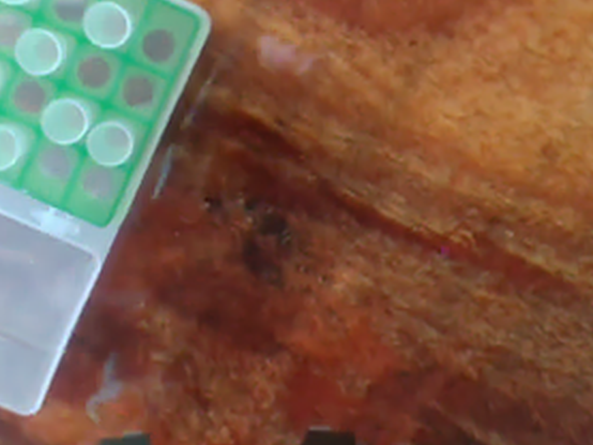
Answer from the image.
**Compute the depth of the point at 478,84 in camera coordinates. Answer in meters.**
Depth: 0.470 meters.

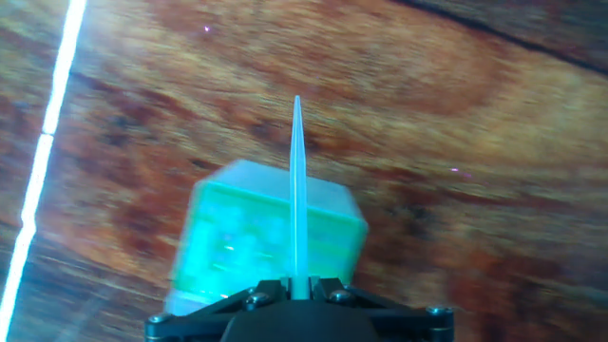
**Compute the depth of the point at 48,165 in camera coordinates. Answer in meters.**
Depth: 0.450 meters.

